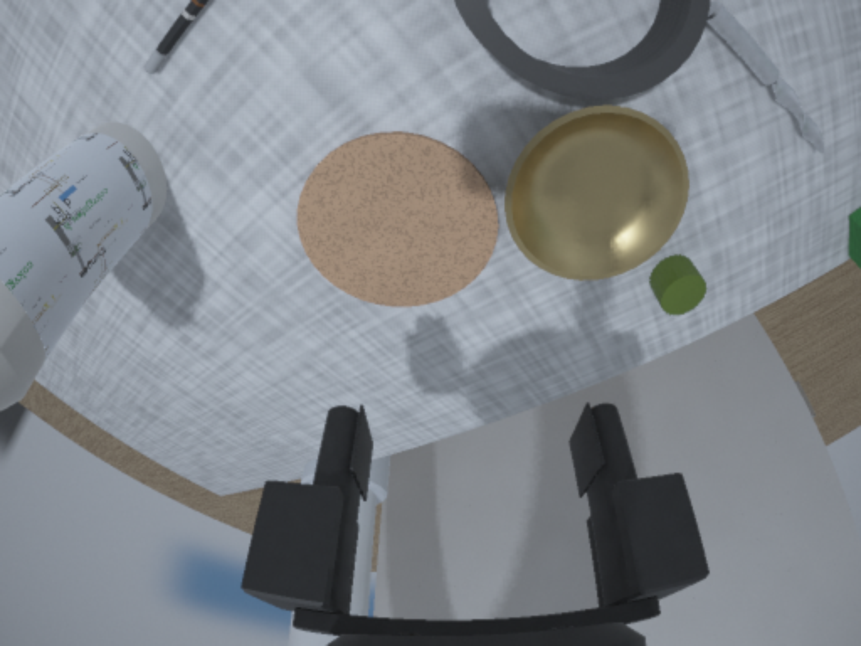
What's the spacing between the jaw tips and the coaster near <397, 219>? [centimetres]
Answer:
About 10.1 cm from the coaster near <397, 219>.
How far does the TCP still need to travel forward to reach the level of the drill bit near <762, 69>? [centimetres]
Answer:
Approx. 8.2 cm.
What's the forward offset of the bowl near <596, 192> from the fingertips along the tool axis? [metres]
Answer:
I'd say 0.092 m.
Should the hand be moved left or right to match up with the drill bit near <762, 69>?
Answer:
Right, judging by the image.
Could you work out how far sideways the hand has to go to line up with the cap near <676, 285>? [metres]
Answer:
Just about 0.112 m to the right.
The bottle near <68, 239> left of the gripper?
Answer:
Yes.
